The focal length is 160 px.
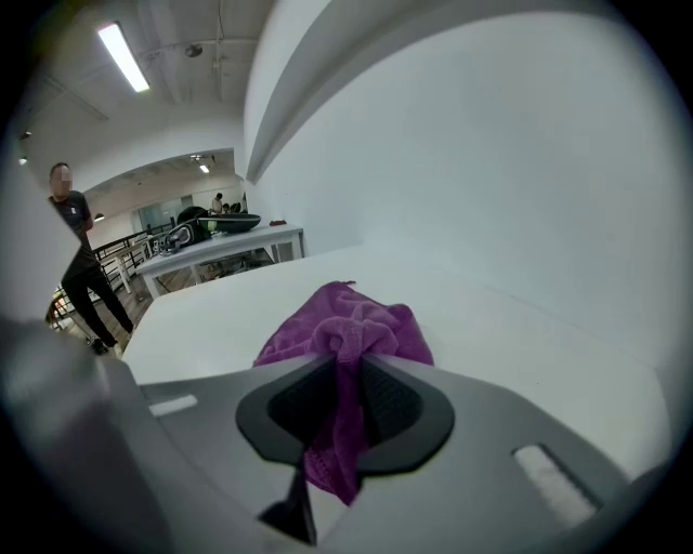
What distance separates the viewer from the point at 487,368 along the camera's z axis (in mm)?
123

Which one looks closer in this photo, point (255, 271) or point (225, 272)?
point (255, 271)

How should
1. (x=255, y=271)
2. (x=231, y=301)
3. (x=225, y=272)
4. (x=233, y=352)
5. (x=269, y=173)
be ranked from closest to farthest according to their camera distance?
(x=233, y=352), (x=231, y=301), (x=255, y=271), (x=269, y=173), (x=225, y=272)

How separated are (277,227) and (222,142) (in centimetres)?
280.0

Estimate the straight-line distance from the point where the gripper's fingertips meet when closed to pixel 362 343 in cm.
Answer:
1.6

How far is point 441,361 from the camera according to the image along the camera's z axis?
0.14 m

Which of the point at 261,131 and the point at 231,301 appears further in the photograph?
the point at 261,131

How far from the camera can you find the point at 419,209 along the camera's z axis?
326mm

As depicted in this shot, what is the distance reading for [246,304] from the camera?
24.1 cm

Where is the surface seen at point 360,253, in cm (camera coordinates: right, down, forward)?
(2.9, -5.2, 44.8)

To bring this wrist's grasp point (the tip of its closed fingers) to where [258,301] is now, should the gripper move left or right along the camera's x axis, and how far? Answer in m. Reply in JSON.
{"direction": "left", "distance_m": 0.145}

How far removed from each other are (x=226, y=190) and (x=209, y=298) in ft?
16.91

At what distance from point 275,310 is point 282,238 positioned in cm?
79.6

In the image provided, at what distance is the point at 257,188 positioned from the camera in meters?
2.20

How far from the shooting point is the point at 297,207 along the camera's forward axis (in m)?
0.95

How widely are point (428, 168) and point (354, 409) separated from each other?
391 millimetres

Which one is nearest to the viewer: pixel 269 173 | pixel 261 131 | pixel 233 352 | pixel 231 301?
pixel 233 352

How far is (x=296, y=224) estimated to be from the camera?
1.03 meters

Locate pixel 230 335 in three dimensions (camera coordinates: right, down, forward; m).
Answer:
(-0.155, 0.083, 0.176)

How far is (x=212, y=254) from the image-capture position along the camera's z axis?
0.71 metres

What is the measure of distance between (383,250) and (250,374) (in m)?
0.43

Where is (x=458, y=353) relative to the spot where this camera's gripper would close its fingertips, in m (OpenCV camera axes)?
(0.125, 0.035, 0.041)

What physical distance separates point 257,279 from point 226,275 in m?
2.20

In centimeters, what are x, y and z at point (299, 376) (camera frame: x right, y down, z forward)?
(-2.5, 5.2, 7.2)

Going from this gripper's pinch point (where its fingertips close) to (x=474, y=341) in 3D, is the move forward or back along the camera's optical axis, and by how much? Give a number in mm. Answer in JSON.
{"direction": "forward", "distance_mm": 51}

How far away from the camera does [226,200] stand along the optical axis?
12.201 ft

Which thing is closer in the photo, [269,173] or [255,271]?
[255,271]
